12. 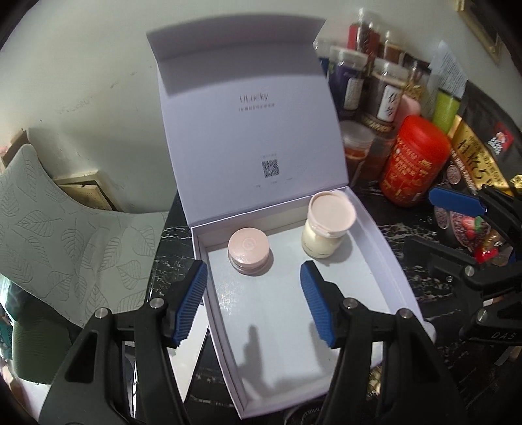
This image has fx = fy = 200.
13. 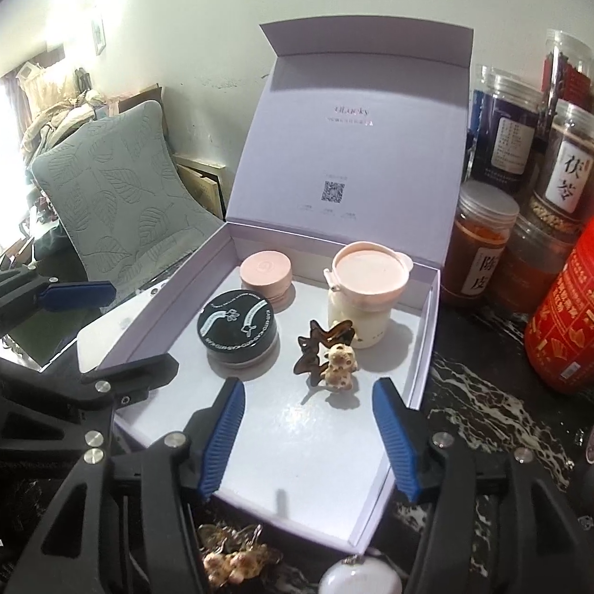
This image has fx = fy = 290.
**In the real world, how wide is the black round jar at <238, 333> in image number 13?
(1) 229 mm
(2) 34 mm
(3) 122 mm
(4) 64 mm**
4

